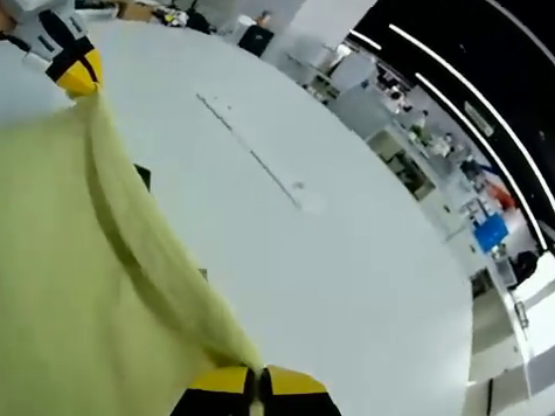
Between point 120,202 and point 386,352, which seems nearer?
point 120,202

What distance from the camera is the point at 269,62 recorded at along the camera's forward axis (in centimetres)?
244.5

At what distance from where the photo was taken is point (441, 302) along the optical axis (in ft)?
1.281

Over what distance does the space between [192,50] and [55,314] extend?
797mm

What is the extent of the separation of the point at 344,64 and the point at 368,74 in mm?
241

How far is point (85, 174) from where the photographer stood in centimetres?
15.8

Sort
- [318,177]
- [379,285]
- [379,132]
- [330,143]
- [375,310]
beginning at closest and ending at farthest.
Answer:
1. [375,310]
2. [379,285]
3. [318,177]
4. [330,143]
5. [379,132]

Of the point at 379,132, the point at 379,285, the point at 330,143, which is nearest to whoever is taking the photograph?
the point at 379,285

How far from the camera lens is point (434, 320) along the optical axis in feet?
1.081

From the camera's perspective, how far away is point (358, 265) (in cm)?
29.7

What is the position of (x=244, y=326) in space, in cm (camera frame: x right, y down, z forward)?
(-2.3, 8.6, 16.5)

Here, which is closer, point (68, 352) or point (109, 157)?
point (68, 352)

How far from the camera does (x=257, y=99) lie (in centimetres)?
52.8

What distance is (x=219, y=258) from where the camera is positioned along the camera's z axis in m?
0.195

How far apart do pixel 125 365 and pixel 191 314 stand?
0.048 meters

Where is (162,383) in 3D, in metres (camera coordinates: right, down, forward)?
(-0.060, 0.091, 0.096)

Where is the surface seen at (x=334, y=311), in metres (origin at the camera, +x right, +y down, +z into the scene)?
(0.058, 0.099, 0.224)

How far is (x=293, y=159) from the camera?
398mm

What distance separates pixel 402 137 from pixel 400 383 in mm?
2523

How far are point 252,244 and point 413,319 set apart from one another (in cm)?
26.2

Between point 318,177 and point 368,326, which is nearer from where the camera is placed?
point 368,326

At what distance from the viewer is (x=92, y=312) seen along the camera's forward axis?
10.1 centimetres

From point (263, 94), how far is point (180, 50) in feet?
0.977
